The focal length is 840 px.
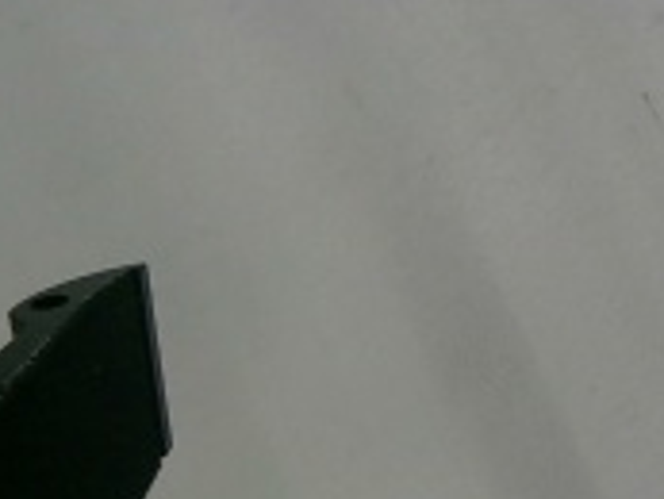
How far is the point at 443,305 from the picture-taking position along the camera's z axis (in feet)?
0.830

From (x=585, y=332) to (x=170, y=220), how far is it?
0.131 meters

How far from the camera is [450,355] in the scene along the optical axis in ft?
0.823

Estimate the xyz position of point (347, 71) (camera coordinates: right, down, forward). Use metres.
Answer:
(0.006, -0.057, 0.266)

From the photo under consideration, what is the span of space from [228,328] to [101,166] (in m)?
0.064

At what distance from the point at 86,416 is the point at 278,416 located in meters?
0.172

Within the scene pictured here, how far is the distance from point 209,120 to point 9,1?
7.6 cm

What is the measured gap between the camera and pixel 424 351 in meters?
0.252

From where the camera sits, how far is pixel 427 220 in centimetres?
25.7

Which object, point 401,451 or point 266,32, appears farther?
point 266,32

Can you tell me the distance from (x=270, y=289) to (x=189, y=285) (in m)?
0.024

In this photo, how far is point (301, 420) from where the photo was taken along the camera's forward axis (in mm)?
254

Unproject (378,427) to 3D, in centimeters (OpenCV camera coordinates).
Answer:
(1.4, 5.3, 25.1)

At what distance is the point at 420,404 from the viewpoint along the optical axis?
0.821 ft

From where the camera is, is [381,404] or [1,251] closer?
[381,404]

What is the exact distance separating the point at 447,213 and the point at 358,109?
0.043m

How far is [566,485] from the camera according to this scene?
0.242 meters

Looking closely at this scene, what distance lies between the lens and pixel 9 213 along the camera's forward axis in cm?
27.3

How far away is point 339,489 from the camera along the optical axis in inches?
9.84

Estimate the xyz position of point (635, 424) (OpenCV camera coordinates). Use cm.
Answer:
(9.1, 5.3, 24.2)

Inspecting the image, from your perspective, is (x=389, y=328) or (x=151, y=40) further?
(x=151, y=40)
